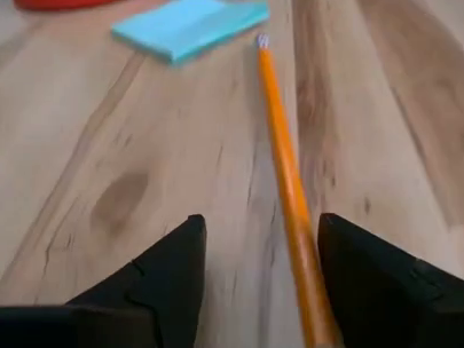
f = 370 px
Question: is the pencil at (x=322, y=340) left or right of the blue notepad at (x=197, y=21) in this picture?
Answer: Right

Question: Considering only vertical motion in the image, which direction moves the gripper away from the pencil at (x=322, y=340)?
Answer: Up

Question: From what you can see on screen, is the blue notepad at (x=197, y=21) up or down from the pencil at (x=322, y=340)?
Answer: Up

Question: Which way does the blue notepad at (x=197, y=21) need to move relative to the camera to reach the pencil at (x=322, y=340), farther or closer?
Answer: Closer

